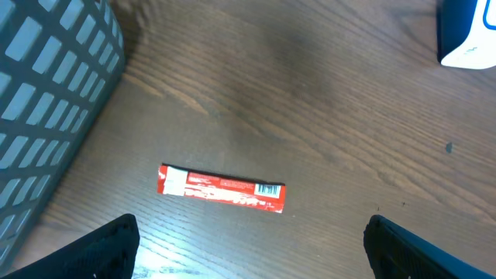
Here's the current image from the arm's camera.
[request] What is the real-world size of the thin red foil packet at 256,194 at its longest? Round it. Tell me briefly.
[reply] 0.16m.
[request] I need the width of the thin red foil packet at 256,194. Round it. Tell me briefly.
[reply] Looks like 0.03m.
